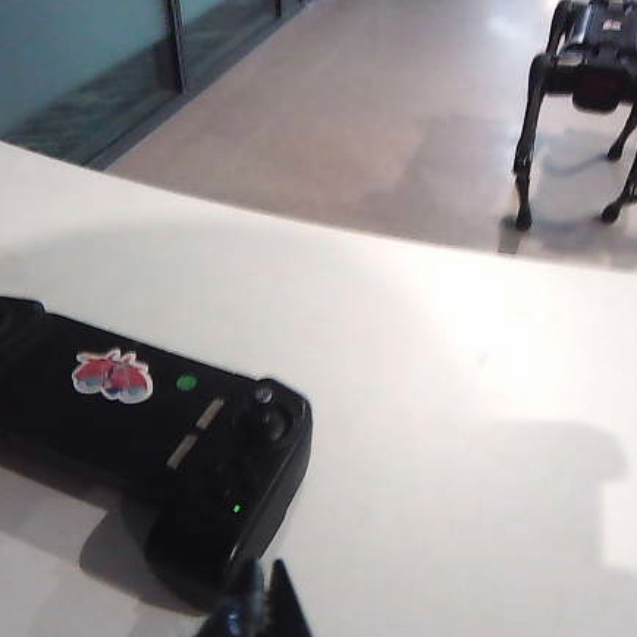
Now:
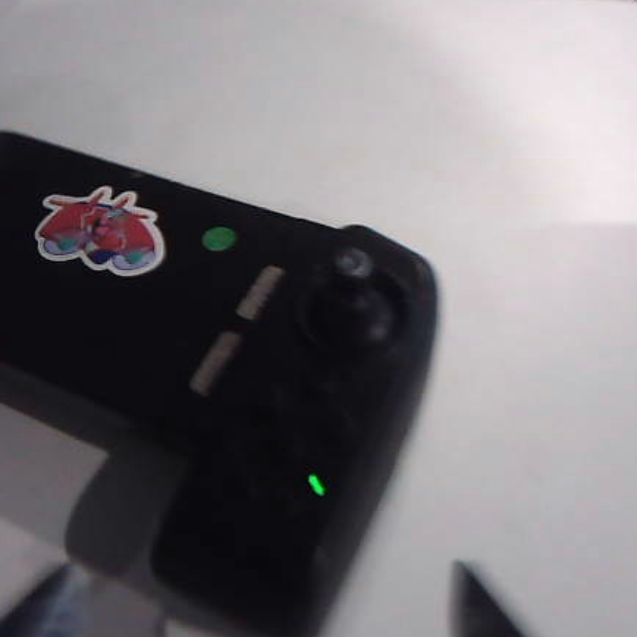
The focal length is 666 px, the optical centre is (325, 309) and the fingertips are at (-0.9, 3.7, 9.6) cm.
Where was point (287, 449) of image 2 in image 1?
[222, 491]
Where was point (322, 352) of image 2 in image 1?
[244, 445]
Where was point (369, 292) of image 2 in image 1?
[272, 413]
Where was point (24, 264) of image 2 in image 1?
[64, 394]
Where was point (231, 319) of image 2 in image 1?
[192, 428]
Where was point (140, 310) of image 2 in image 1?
[137, 422]
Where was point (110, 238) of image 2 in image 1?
[119, 380]
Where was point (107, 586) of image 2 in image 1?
[108, 586]
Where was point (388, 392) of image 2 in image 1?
[279, 465]
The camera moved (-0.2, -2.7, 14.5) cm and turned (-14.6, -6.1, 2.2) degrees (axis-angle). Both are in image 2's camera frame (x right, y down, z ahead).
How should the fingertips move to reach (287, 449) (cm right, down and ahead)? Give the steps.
Match in image 1: (222, 491)
Lens distortion: small
Corrected for the turn = (222, 491) rotated by (14.6, 6.1, -2.2) degrees = (300, 318)
Disparity in y = 318 − 449 = -131 px
Pixels from centre = 318 − 309 = 9 px
Depth = (focal length × move down − pixels from centre × move ahead) / disparity = (666 × (-2.7) − 9 × 14.5) / (-131) = (-1798.2 − 130.5) / (-131) = -1928.7 / (-131) = 14.7 cm
Right of the camera = (x − centre x) × depth / focal length = (287 − 325) × 14.7 / 666 = -0.8 cm
Down from the camera = (y − centre y) × depth / focal length = (449 − 309) × 14.7 / 666 = 3.1 cm
Offset = (right, down, depth) − fingertips = (-0.8, 3.1, 14.7) − (-0.9, 3.7, 9.6) = (0.1, -0.6, 5.1) cm
Between the fingers? no
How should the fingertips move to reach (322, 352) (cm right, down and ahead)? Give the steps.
Match in image 1: (244, 445)
Lens distortion: small
Corrected for the turn = (244, 445) rotated by (14.6, 6.1, -2.2) degrees = (318, 275)
Disparity in y = 275 − 352 = -77 px
Pixels from centre = 275 − 309 = -34 px
Depth = (focal length × move down − pixels from centre × move ahead) / disparity = (666 × (-2.7) − (-34) × 14.5) / (-77) = (-1798.2 − (-493)) / (-77) = -1305.2 / (-77) = 17.0 cm
Right of the camera = (x − centre x) × depth / focal length = (322 − 325) × 17.0 / 666 = -0.1 cm
Down from the camera = (y − centre y) × depth / focal length = (352 − 309) × 17.0 / 666 = 1.1 cm
Offset = (right, down, depth) − fingertips = (-0.1, 1.1, 17.0) − (-0.9, 3.7, 9.6) = (0.8, -2.6, 7.4) cm
Between the fingers? no
